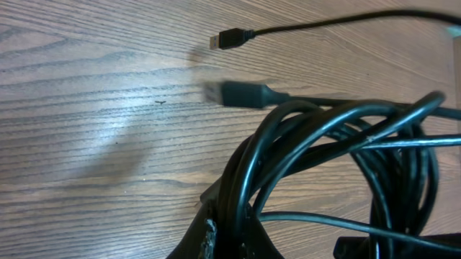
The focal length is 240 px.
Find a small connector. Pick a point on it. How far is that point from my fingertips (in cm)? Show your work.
Where the fingertips would meet: pixel (228, 212), depth ≈ 9.5 cm
Small connector: pixel (233, 38), depth ≈ 27.5 cm
Forward = object depth - fingertip depth = 27.5 - 9.5 = 18.0 cm
Right of the fingertips ≈ 0.3 cm
Down from the fingertips ≈ -14.2 cm
Total distance = √(forward² + right² + down²) = √(18.0² + 0.3² + (-14.2)²) = 22.9 cm
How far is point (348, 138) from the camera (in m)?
0.095
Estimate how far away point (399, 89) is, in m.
0.523
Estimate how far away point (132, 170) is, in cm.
21.9
